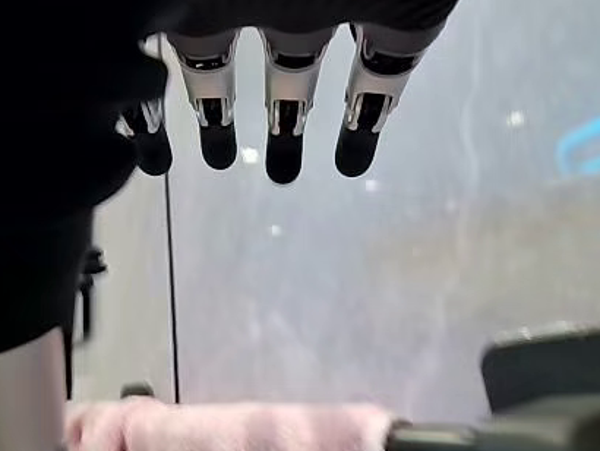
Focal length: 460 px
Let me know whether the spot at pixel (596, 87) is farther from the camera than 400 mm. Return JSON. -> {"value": false}
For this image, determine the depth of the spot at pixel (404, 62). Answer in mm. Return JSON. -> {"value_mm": 133}
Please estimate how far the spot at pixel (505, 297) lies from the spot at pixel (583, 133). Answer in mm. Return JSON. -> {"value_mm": 86}
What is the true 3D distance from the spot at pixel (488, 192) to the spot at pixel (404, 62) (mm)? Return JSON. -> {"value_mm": 163}
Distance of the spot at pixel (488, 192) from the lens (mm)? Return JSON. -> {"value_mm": 274}
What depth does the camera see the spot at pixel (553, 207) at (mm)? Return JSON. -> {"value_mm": 248}
